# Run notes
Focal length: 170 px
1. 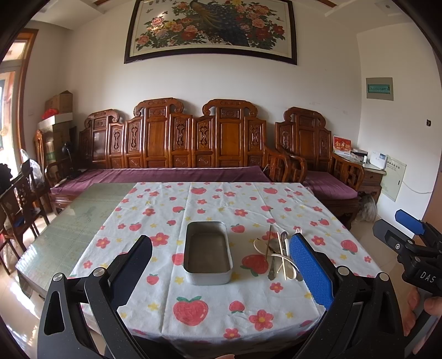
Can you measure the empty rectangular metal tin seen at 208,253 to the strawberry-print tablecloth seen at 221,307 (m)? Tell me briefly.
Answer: Roughly 0.18 meters in a straight line.
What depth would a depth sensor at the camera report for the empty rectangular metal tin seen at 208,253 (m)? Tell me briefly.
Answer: Roughly 0.49 meters.
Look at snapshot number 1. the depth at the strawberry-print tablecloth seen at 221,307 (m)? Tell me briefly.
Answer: Approximately 0.32 meters.
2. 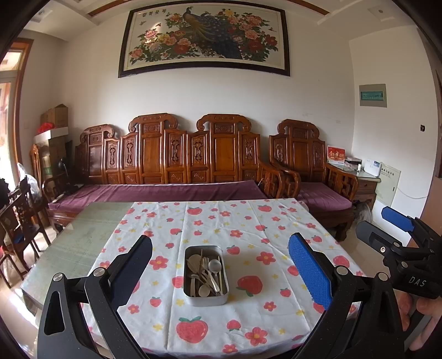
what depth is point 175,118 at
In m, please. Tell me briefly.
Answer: Roughly 1.49 meters.
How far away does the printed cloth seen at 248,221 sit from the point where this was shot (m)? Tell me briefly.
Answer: About 0.80 meters.
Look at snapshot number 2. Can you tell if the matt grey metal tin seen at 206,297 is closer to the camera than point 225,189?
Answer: yep
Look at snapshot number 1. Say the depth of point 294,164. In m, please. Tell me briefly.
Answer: Looks like 1.22 meters.
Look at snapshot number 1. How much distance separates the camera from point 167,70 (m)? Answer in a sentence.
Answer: It's about 1.33 meters away.
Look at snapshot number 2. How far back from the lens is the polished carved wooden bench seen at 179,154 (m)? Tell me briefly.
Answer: Roughly 1.56 meters.
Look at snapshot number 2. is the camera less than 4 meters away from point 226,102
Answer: yep
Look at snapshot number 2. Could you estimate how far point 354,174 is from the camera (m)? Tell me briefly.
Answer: 1.22 meters.
